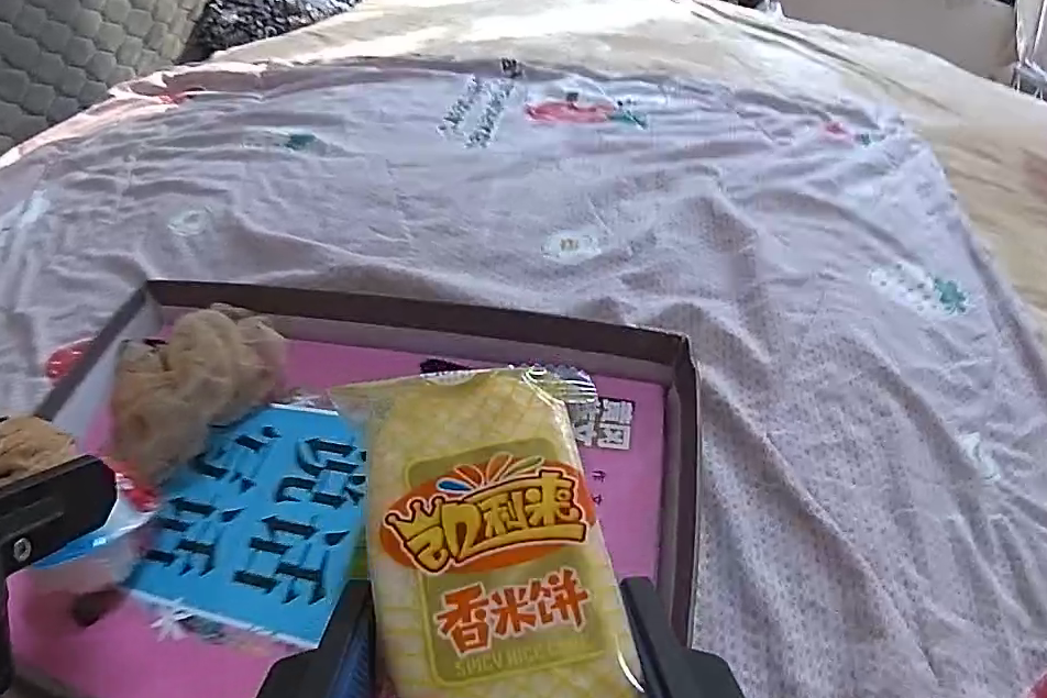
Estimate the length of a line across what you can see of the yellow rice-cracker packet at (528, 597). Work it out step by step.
Real size ≈ 3.8 cm
Endpoints: (375, 607), (618, 592)
Size in the image = sqrt((618 - 375)^2 + (607 - 592)^2) = 243 px
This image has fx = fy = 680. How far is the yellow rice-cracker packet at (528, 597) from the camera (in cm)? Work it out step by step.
Distance from the camera = focal length * real size / size in the image = 680 * 3.8 / 243 = 10.6 cm
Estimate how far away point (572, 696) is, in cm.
9.2
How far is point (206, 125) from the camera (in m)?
0.579
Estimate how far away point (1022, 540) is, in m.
0.254
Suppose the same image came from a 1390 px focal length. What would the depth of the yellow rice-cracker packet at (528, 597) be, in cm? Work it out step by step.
Distance from the camera = focal length * real size / size in the image = 1390 * 3.8 / 243 = 21.7 cm
